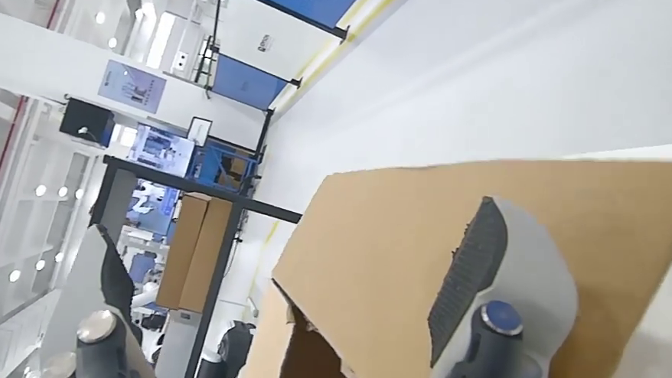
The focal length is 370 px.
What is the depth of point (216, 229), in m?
0.939
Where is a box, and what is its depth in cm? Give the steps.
Location: (196, 245)
Endpoints: (180, 309), (208, 197)
Apparent size = √((208 − 180)² + (309 − 197)²) = 115 px
Actual size ≈ 27.9 cm
Distance = focal length × actual size ÷ apparent size = 370 × 27.9 ÷ 115 = 89.8 cm
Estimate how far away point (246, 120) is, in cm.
433.8
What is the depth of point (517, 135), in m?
1.131
